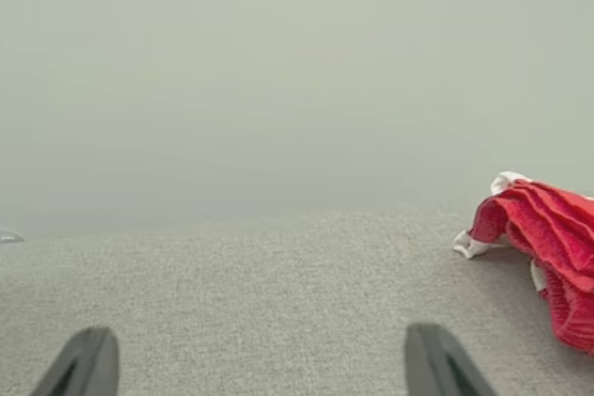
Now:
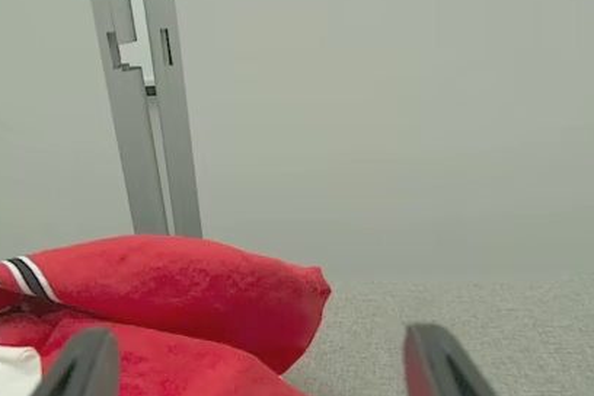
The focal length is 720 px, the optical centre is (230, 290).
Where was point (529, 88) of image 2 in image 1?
[312, 26]
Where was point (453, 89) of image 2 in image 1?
[238, 29]
